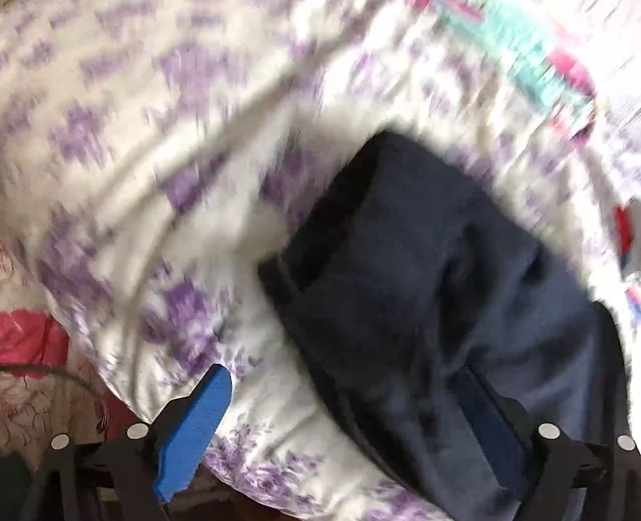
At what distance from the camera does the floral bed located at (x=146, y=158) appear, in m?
~0.147 m
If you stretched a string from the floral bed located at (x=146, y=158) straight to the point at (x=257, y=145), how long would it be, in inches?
~2.6 in
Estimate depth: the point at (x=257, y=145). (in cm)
~15.7 cm
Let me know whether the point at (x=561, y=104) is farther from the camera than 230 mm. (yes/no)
yes
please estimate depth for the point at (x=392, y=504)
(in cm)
~12.8 cm
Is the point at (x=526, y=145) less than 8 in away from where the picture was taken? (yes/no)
no
